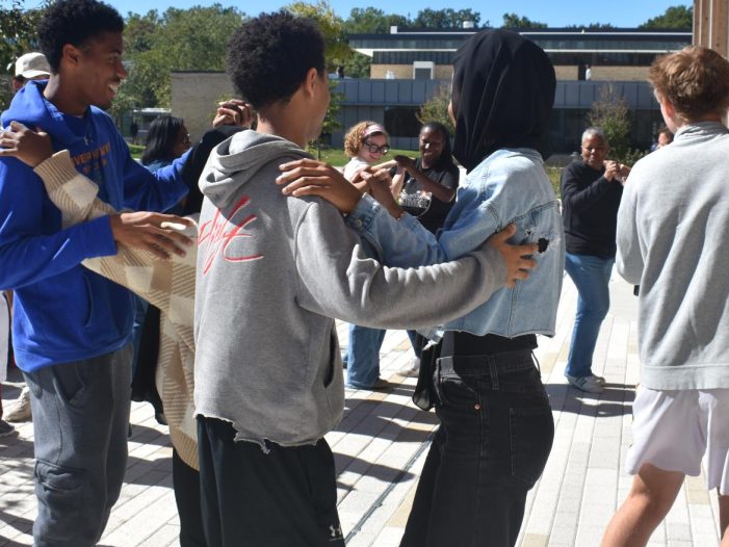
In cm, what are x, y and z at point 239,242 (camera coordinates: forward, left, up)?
(256, 30, 7)

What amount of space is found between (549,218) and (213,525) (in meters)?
1.19

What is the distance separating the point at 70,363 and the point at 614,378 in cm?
566

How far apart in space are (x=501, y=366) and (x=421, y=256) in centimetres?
42

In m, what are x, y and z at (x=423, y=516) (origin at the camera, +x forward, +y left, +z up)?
(2.97, -0.17, -0.67)

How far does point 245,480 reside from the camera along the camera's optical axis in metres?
2.62

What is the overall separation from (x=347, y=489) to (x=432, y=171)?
274 centimetres

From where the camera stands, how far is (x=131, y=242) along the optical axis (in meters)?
3.10

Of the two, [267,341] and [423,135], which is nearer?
[267,341]

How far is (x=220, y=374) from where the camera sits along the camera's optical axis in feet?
8.56

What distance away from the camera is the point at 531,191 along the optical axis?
2669 mm

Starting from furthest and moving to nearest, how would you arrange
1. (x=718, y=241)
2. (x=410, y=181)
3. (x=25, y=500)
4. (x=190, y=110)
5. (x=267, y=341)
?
1. (x=190, y=110)
2. (x=410, y=181)
3. (x=25, y=500)
4. (x=718, y=241)
5. (x=267, y=341)

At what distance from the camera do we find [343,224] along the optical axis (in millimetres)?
2469

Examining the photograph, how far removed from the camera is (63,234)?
10.4ft

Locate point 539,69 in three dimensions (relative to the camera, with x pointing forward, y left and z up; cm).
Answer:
(283, -47, 55)

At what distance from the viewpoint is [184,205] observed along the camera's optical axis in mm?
4162

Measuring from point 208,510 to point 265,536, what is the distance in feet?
0.80

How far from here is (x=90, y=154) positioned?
3555 mm

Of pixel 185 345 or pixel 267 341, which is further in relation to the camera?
pixel 185 345

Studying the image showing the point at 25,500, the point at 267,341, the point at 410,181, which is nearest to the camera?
the point at 267,341

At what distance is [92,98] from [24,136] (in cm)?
41

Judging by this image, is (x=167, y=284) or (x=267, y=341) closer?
(x=267, y=341)

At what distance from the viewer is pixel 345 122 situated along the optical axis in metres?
71.7
